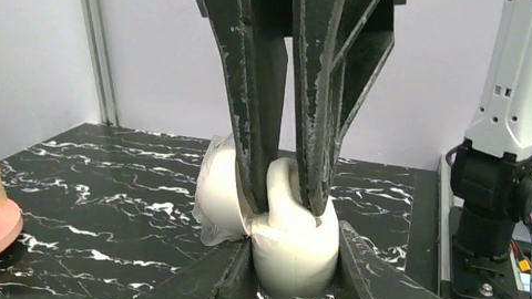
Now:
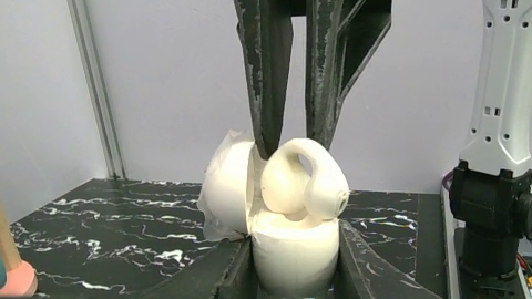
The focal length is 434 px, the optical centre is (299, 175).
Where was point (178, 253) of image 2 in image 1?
[169, 205]
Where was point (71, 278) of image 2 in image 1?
[58, 221]
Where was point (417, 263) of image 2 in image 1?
[410, 237]
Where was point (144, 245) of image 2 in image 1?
[134, 195]
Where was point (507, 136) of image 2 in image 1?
[515, 119]
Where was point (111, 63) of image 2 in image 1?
[111, 4]
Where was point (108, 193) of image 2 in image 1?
[99, 139]
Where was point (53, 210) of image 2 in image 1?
[42, 152]
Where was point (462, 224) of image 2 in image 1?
[460, 202]
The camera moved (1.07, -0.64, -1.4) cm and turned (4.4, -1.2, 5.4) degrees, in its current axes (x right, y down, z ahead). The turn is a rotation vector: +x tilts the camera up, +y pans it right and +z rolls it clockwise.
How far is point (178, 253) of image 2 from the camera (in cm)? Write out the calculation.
Match in image 1: (169, 205)
Lens distortion: small
With the camera's turn undone = (169, 205) rotated by (-4.4, 1.2, -5.4) degrees = (183, 250)
Disparity in x = 183 - 178 = 5 px, too small to triangulate
Depth: about 64.2 cm
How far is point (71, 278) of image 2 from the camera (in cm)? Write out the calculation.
Match in image 1: (58, 221)
Lens distortion: small
With the camera's turn undone = (58, 221) rotated by (-4.4, 1.2, -5.4) degrees = (74, 277)
Disparity in x = 74 - 71 = 3 px, too small to triangulate
Depth: about 59.8 cm
